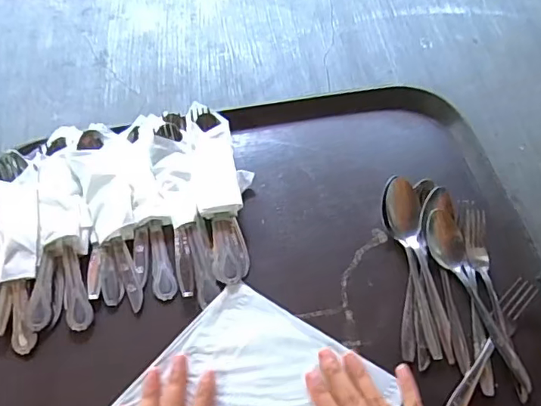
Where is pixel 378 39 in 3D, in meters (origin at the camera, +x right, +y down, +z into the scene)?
(0.133, -0.200, 0.634)

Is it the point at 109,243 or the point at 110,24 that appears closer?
the point at 109,243

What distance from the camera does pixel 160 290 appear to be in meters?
0.458

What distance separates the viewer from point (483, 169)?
52.4 cm

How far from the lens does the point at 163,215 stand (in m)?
0.482

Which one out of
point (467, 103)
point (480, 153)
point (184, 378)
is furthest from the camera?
point (467, 103)

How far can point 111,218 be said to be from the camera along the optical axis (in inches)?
19.01

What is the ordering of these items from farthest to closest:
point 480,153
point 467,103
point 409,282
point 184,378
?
1. point 467,103
2. point 480,153
3. point 409,282
4. point 184,378

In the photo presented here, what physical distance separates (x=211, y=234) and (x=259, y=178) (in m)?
0.079

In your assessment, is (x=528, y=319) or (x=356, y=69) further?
(x=356, y=69)

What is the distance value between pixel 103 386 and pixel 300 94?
1.197 ft

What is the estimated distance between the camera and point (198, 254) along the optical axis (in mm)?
469

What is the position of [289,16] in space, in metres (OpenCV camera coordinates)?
(0.024, -0.235, 0.655)

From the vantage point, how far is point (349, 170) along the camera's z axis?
0.533 meters

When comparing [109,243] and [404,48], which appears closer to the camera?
[109,243]

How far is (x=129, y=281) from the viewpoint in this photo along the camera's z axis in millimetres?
461

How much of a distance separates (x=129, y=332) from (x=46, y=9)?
0.428m

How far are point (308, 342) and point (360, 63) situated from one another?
34.5cm

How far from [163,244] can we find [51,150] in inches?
5.60

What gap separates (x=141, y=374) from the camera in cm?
42.7

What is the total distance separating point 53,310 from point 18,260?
0.181 feet

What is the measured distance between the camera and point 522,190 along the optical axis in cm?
53.2

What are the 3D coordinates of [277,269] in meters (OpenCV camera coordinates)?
(0.006, 0.060, 0.470)
